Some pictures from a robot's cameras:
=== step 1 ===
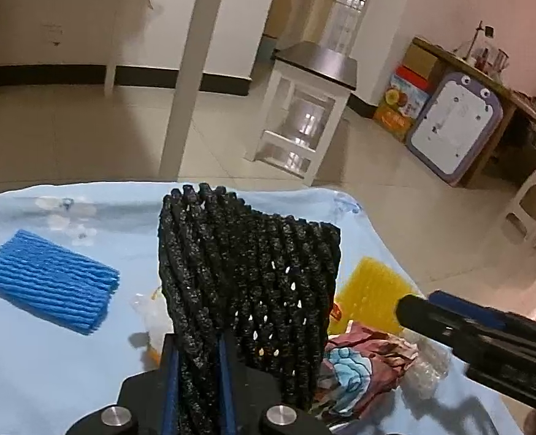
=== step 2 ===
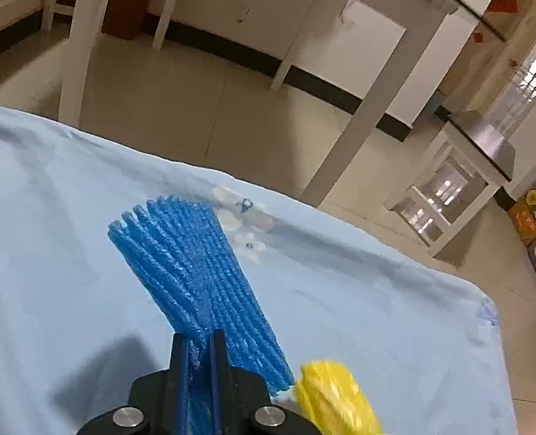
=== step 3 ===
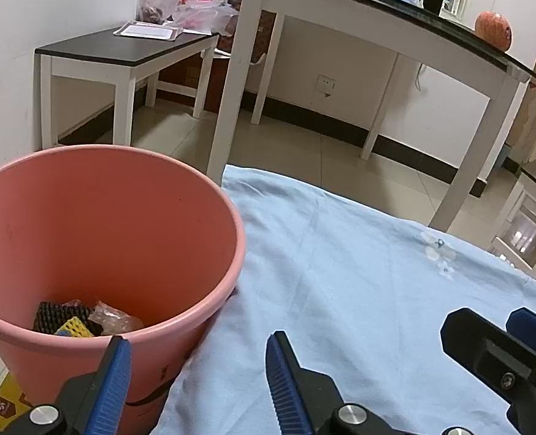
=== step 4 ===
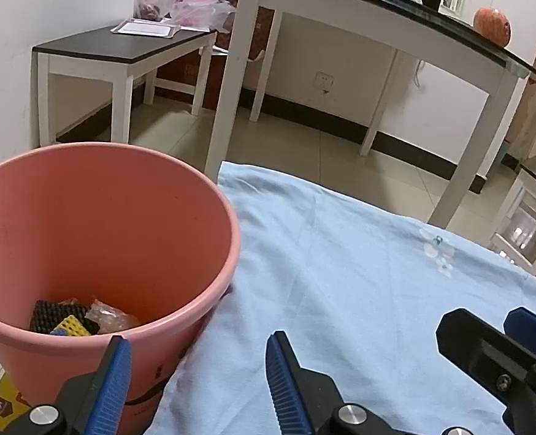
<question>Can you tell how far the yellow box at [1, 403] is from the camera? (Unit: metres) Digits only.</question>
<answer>0.29</answer>
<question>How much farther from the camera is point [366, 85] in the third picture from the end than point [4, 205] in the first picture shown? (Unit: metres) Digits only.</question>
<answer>1.64</answer>
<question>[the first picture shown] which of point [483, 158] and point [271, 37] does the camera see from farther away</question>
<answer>point [271, 37]</answer>
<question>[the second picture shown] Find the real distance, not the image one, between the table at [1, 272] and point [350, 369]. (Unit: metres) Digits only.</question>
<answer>0.23</answer>
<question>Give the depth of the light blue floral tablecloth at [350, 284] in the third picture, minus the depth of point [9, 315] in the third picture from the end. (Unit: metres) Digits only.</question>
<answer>0.16</answer>
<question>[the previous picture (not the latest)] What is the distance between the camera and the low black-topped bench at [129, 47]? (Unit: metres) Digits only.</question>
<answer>0.96</answer>
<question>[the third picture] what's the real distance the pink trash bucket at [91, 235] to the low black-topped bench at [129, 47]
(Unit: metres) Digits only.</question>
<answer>0.83</answer>
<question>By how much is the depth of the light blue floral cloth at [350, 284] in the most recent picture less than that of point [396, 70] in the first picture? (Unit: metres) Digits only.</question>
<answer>2.23</answer>
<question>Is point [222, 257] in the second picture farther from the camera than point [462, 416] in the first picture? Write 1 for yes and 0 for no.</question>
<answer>0</answer>
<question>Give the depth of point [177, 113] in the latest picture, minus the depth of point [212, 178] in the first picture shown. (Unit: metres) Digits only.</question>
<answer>0.37</answer>
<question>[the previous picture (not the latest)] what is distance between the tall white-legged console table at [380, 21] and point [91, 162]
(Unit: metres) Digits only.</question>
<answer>0.64</answer>
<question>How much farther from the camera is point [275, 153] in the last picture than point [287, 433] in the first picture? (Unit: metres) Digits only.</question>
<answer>1.56</answer>
